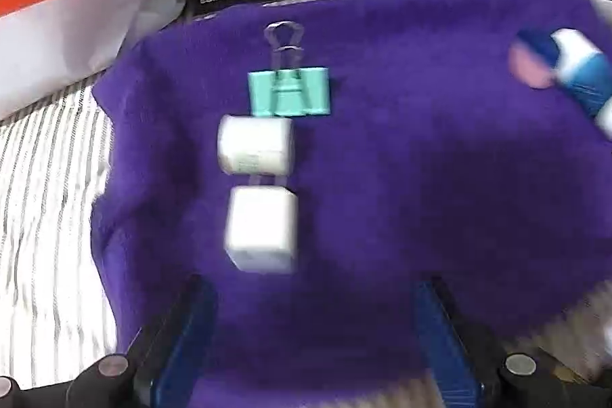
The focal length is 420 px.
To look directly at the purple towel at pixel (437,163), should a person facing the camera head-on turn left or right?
left
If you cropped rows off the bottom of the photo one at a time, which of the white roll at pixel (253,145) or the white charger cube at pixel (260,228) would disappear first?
the white charger cube
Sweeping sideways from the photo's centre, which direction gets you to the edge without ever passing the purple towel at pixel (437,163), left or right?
left
